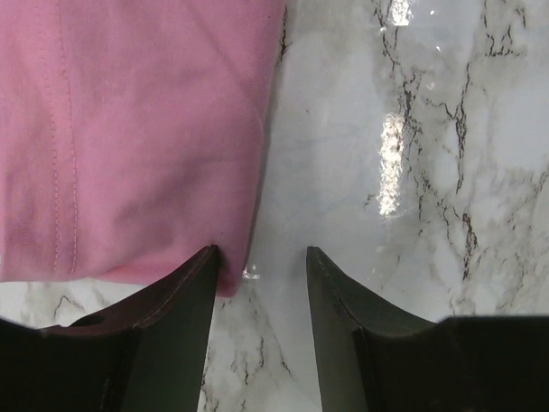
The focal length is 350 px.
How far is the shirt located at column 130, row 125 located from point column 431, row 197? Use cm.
Approximately 11.7 centimeters

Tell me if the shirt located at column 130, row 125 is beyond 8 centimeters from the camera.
Yes

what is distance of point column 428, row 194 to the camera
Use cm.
Approximately 14.3 centimeters

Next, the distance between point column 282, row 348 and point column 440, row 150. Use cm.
Approximately 11.3 centimeters

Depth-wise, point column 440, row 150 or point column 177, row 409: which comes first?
Point column 177, row 409

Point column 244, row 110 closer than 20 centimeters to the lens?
Yes

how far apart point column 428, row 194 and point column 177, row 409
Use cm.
Approximately 11.7 centimeters

